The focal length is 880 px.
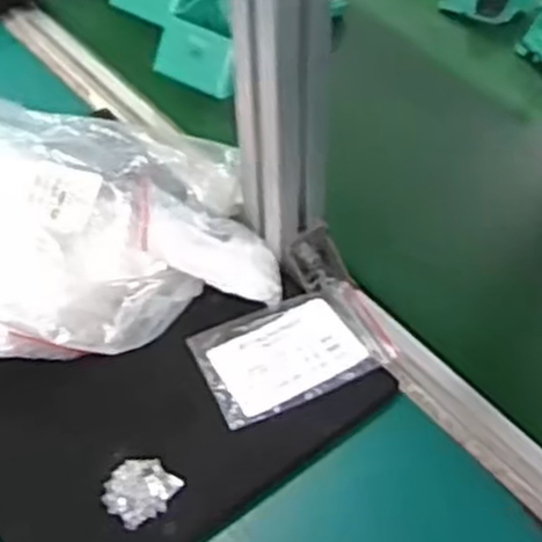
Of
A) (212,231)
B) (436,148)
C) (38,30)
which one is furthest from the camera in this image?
(38,30)

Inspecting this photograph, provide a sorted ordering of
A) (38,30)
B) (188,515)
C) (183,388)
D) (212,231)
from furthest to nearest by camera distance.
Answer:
(38,30)
(212,231)
(183,388)
(188,515)

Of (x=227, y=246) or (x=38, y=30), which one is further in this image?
(x=38, y=30)

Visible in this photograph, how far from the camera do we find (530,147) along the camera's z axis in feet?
2.249

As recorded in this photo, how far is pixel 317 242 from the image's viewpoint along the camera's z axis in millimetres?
610

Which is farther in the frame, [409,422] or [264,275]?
[264,275]

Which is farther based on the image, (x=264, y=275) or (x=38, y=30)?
(x=38, y=30)

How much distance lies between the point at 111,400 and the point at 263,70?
0.218 metres

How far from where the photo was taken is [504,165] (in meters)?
0.681

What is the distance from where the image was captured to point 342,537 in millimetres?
492

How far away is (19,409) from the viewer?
544 mm

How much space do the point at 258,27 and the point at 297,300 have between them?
18.0 cm

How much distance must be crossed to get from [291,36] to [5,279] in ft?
0.742

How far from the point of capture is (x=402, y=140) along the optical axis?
705 mm

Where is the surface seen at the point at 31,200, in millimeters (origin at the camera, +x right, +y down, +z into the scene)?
(-157, -45, 587)

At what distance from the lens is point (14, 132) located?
2.078 feet

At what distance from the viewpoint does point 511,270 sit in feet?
2.099

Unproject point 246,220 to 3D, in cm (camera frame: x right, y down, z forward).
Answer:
(-1.7, -3.4, 61.2)

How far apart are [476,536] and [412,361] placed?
0.125m

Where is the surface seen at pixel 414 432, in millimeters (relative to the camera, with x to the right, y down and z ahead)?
(88, 99, 528)

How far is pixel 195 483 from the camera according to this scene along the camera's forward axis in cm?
50.9

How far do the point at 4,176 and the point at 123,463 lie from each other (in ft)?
0.716

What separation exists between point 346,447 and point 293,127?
0.196 m
